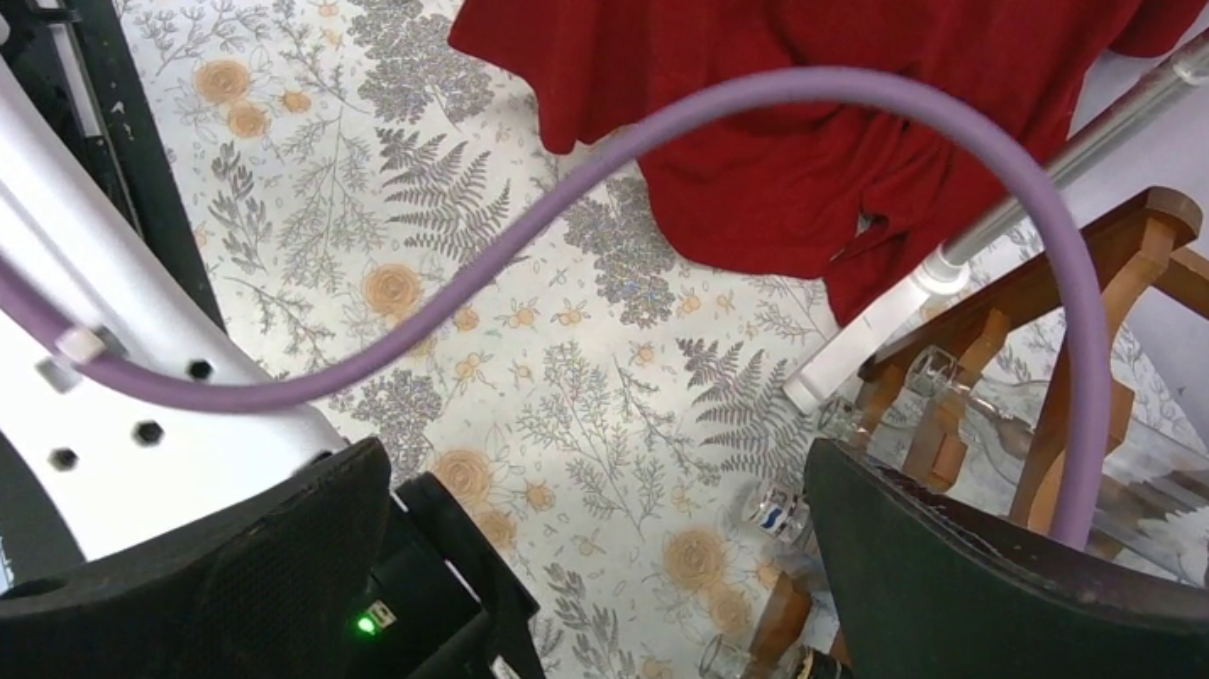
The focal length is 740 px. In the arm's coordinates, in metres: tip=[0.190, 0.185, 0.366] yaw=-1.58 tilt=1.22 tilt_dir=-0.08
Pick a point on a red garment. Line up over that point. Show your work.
Red garment: at (620, 24)
Spot straight below the gripper: (501, 570)
Gap right in the picture ≈ 0.045 m
Gap up in the picture ≈ 0.291 m
Picture right, in the arm's axes = (cos(yaw), sin(yaw)) = (cos(-1.58), sin(-1.58)) = (-0.009, -1.000)
Picture up, in the arm's axes = (-sin(yaw), cos(yaw)) = (1.000, -0.009)
Move = gap right × picture right + gap up × picture up = 0.045 × (-0.009, -1.000) + 0.291 × (1.000, -0.009) = (0.291, -0.048) m
Goal = tip + move = (0.190, 0.185) + (0.291, -0.048) = (0.481, 0.137) m
Distance to move = √(0.291² + (-0.048)²) = 0.295 m
Lined up before the move (within 0.02 m)? 0.295 ≥ 0.02, so no
